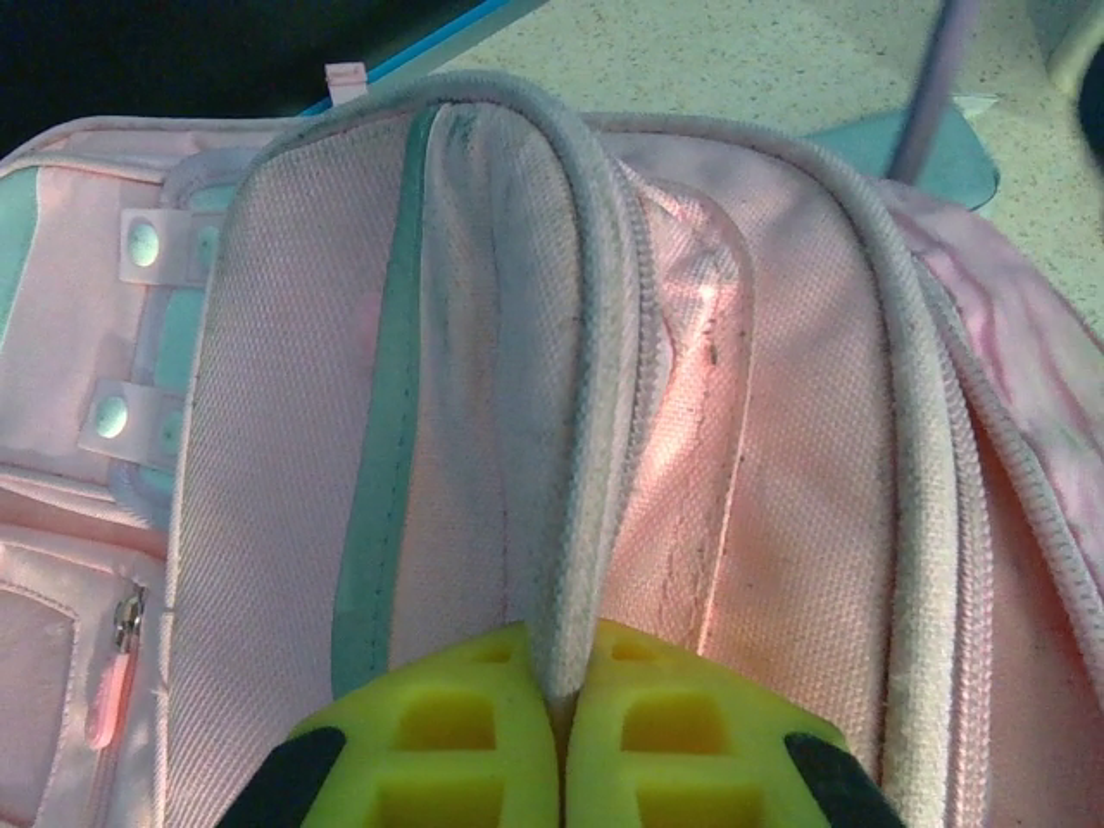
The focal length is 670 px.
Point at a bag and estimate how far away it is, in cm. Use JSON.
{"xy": [683, 380], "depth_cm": 9.4}
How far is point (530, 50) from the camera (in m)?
0.458
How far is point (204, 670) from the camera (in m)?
0.122
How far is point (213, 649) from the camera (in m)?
0.123
